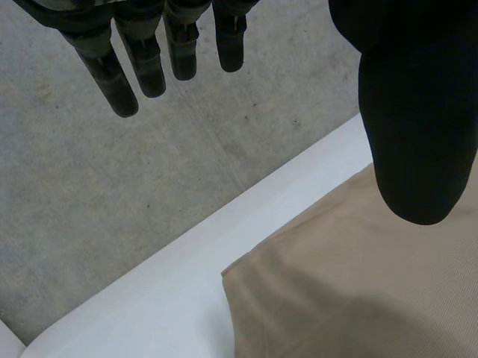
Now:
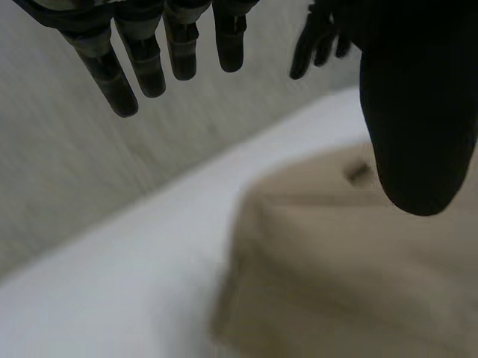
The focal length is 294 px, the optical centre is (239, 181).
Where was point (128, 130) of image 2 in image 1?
[228, 132]
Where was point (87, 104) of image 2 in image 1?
[191, 116]
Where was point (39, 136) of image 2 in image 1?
[158, 153]
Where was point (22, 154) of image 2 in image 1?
[148, 171]
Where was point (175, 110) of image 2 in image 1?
[268, 104]
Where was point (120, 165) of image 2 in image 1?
[228, 167]
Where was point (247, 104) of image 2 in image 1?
[336, 83]
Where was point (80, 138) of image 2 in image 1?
[190, 148]
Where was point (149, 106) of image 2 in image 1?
[243, 106]
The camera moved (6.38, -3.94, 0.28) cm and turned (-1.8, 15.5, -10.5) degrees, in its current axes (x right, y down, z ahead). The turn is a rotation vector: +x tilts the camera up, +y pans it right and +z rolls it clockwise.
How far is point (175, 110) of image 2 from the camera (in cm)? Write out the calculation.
In image 1: (268, 104)
Lens distortion: small
Without the rotation = (268, 104) rotated by (1.8, -15.5, 10.5) degrees = (203, 93)
Parallax in x = 203 - 175 = 28 px
Pixels from centre = 203 - 239 = -36 px
Depth = (focal length * move right - pixels from centre * move ahead) / parallax = (294 * 6.38 - (-36) * 0.28) / 28 = (1875.72 - (-10.08)) / 28 = 1885.8 / 28 = 67.3 cm
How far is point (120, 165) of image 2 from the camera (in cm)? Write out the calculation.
In image 1: (228, 167)
Lens distortion: small
Without the rotation = (228, 167) rotated by (1.8, -15.5, 10.5) degrees = (150, 147)
Parallax in x = 150 - 120 = 30 px
Pixels from centre = 150 - 239 = -89 px
Depth = (focal length * move right - pixels from centre * move ahead) / parallax = (294 * 6.38 - (-89) * 0.28) / 30 = (1875.72 - (-24.92)) / 30 = 1900.64 / 30 = 63.4 cm
